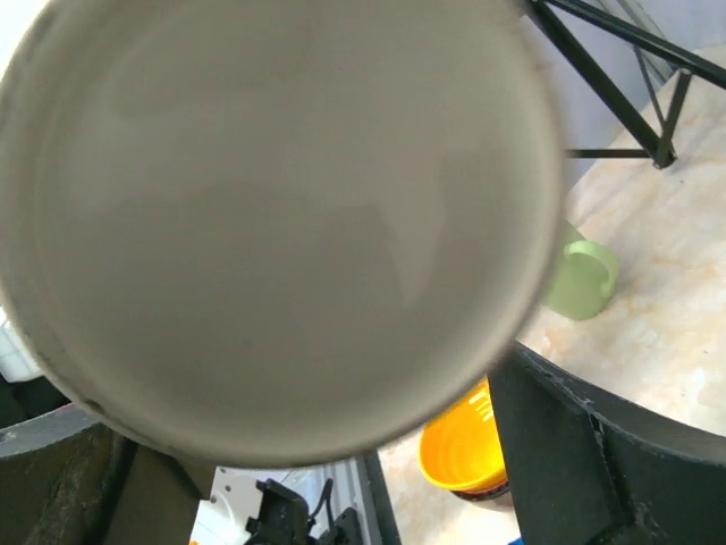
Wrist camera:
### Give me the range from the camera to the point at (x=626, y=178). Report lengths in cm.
Estimated at 61.0 centimetres.

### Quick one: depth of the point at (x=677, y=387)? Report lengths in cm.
37.6 centimetres.

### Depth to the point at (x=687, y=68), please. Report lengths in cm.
39.7 centimetres from the camera.

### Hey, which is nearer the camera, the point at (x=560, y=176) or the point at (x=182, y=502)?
The point at (x=560, y=176) is closer to the camera.

